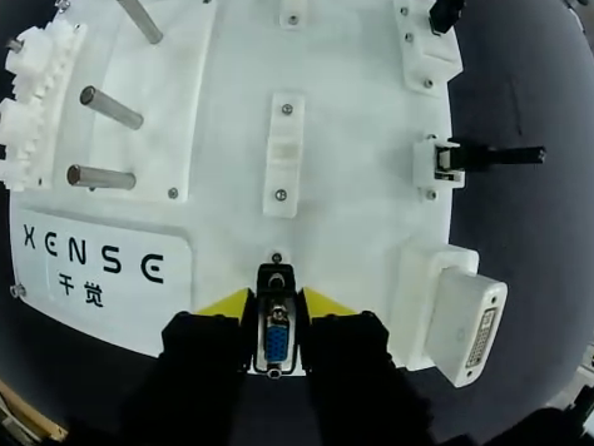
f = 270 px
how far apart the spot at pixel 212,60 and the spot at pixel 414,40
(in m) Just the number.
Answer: 0.106
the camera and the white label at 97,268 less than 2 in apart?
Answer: no
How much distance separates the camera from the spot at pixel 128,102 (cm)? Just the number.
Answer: 10.5
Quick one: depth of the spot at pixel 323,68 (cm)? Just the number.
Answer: 11.8
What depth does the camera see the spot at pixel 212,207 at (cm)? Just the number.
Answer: 12.1
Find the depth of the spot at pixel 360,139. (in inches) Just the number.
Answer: 4.8
